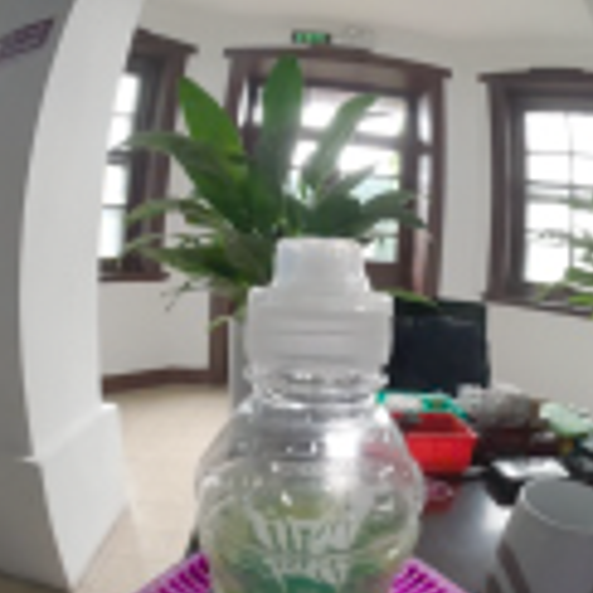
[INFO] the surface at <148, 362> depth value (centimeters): 344.9
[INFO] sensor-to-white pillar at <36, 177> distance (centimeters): 93.2
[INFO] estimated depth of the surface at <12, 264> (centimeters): 90.3
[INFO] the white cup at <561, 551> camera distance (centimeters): 19.2
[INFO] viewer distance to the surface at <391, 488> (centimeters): 7.9
